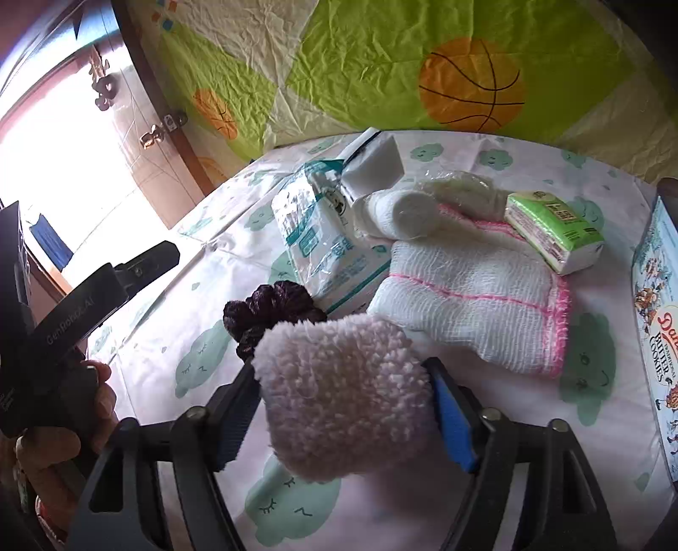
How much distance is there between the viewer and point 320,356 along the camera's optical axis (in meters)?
0.10

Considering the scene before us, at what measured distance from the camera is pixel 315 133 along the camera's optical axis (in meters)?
0.44

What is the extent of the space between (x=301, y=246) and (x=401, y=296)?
8.4 centimetres

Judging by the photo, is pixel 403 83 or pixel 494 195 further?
pixel 403 83

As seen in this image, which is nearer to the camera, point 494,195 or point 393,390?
point 393,390

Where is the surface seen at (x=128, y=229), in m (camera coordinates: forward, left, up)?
(1.487, 1.677, 0.486)

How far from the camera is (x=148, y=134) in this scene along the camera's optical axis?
502mm

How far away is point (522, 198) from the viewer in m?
0.14

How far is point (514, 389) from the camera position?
0.10 metres

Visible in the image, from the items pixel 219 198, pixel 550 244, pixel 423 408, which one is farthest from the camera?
pixel 219 198

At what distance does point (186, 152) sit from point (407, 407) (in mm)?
828

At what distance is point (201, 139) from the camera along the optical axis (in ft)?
2.06

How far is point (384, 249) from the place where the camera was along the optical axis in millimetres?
151

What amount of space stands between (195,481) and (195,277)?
0.25 metres

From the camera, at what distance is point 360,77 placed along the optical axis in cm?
28.5

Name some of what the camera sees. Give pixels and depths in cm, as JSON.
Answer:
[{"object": "scrunchie", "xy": [267, 310], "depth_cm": 14.6}]

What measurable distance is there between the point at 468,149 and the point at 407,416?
328 mm

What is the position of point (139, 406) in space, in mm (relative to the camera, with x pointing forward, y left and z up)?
(157, 174, -99)
